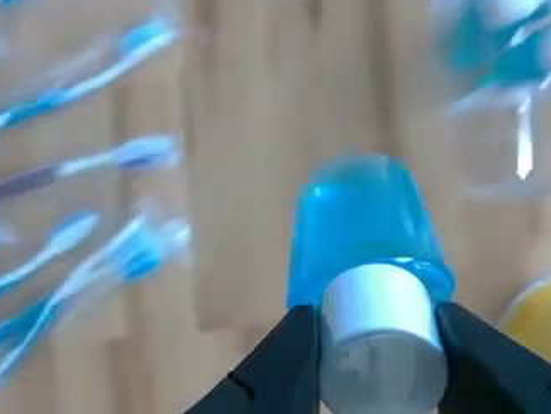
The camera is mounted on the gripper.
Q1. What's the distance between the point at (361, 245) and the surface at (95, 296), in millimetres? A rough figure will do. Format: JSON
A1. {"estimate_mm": 272}

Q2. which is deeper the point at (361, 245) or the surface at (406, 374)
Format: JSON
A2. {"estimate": "point at (361, 245)"}

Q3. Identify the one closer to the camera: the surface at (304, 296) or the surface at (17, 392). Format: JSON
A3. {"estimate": "surface at (304, 296)"}

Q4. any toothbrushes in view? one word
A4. Yes

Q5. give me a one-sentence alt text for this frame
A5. A blurry wrist-camera view of black gripper fingers by a translucent blue object, with toothbrushes to the left on a wood-grain surface.

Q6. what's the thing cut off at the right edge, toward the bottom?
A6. It's a yellow object with a pale rim, too blurry and cut off to identify.

